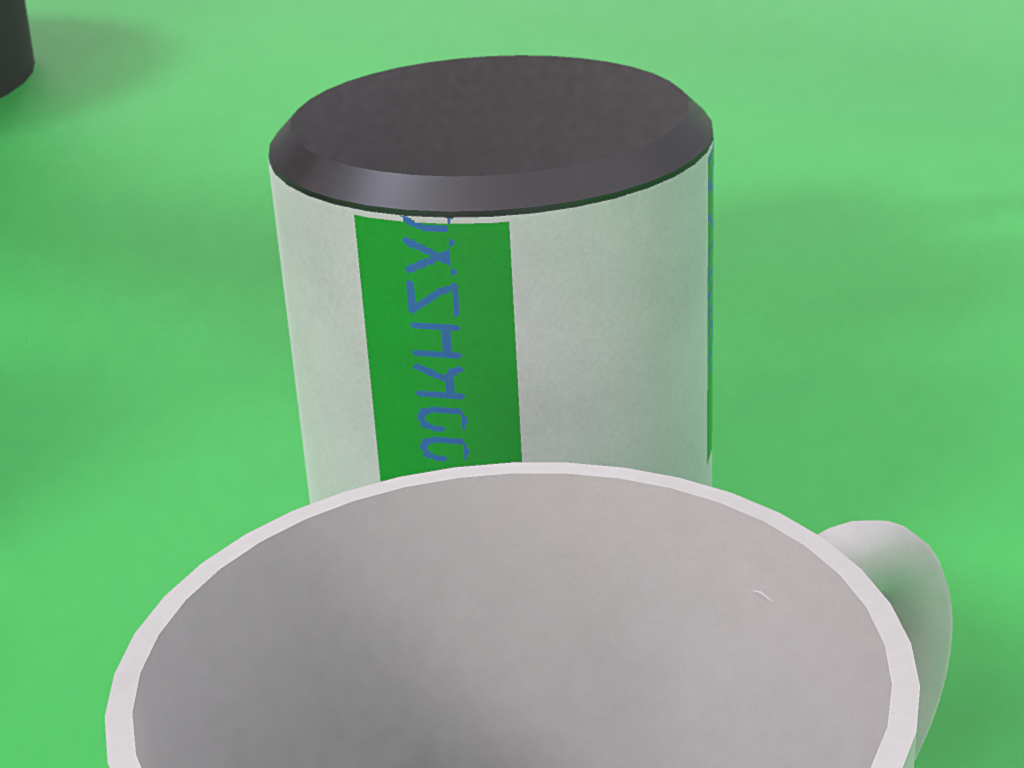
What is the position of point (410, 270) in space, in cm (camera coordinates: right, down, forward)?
(-1.5, -1.7, 24.6)

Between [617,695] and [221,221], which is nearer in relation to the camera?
[617,695]

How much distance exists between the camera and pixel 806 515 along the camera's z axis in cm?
36.1

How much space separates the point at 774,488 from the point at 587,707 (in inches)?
5.55

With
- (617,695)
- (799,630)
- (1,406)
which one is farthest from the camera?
(1,406)

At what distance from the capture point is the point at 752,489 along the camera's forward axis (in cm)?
37.2

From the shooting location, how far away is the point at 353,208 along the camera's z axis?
246mm

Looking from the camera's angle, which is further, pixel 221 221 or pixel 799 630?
pixel 221 221

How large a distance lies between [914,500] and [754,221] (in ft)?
0.57

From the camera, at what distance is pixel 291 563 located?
0.22 m

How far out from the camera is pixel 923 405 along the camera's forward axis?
404 mm

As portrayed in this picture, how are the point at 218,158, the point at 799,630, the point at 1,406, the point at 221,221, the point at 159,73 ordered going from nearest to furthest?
the point at 799,630, the point at 1,406, the point at 221,221, the point at 218,158, the point at 159,73

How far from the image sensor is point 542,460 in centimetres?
25.9

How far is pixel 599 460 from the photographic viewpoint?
0.862 ft

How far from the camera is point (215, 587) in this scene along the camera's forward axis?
0.21 m

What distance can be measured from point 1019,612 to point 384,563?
0.15 meters

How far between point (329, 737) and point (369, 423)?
0.05m

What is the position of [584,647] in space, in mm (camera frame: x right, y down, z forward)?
(11, 38, 237)

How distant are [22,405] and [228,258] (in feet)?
0.34

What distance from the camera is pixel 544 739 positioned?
0.805ft

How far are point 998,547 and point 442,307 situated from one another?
0.16 meters

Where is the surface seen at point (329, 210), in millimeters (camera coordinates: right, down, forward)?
(-28, -27, 250)
